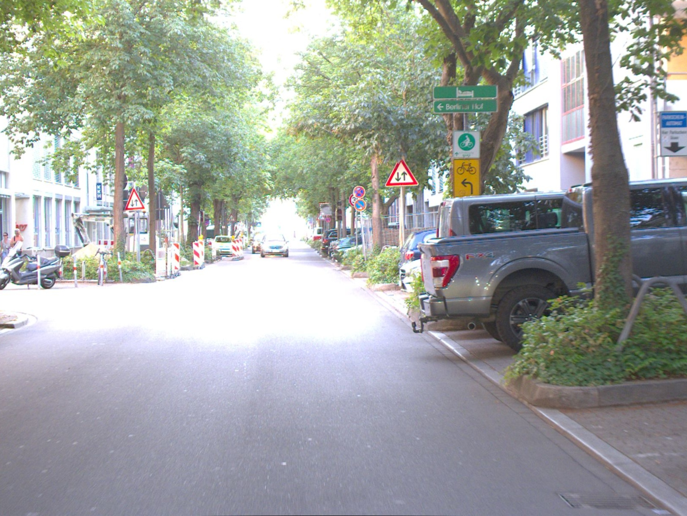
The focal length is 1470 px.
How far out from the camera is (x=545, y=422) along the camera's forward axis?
1210 cm

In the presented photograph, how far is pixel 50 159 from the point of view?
57.8 metres

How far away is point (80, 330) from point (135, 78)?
22352 mm

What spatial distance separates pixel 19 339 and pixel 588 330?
10.4m

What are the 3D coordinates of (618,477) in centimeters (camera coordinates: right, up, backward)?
(175, -138, -937)

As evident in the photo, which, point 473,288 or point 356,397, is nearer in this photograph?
point 356,397

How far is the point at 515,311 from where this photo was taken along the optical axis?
57.4ft

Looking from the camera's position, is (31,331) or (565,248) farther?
(31,331)

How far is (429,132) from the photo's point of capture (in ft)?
120

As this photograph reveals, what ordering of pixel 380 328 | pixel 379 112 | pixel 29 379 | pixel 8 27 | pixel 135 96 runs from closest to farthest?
pixel 29 379 < pixel 380 328 < pixel 8 27 < pixel 379 112 < pixel 135 96

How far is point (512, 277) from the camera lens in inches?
689

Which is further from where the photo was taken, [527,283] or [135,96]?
[135,96]

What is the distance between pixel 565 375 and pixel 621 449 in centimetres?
250

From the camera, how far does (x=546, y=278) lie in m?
17.8

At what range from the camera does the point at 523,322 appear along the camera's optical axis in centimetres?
1745

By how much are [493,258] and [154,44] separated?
2773 cm

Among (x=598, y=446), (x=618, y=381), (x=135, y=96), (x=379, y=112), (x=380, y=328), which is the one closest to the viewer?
(x=598, y=446)

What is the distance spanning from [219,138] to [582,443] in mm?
62213

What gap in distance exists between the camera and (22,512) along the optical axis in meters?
8.10

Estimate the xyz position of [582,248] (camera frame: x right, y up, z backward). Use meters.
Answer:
(2.84, 0.11, -17.49)

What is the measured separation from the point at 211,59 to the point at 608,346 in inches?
1330

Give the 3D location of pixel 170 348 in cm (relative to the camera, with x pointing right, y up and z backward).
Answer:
(-224, -116, -1899)

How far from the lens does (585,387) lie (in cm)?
1258
